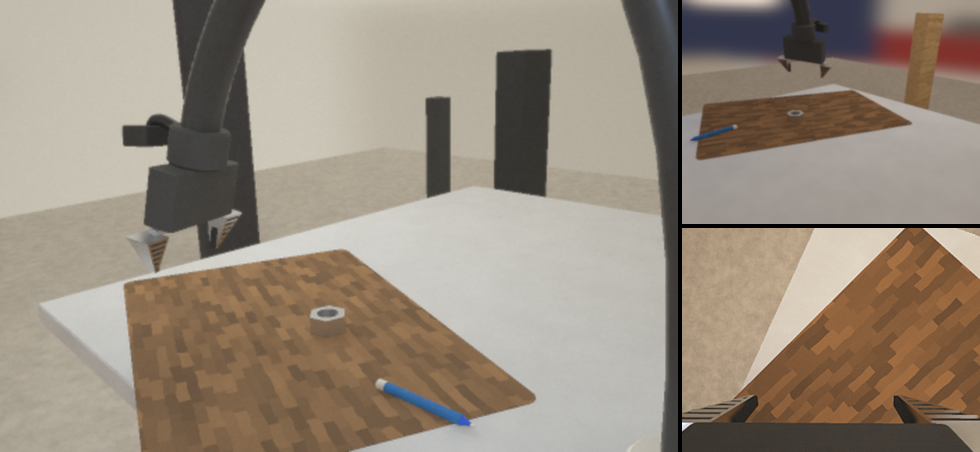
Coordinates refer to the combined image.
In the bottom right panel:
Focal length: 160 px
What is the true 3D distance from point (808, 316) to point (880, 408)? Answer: Roughly 149 millimeters.
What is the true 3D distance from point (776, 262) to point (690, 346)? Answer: Roughly 794 millimeters.
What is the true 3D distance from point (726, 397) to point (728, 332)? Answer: Roughly 425 millimeters.
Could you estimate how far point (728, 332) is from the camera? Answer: About 1053 millimeters.
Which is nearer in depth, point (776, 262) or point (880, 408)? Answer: It's point (880, 408).
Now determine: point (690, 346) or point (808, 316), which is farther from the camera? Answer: Point (690, 346) is the more distant one.
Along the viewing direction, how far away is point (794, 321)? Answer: Estimated at 217 millimeters.
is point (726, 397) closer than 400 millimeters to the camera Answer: No.
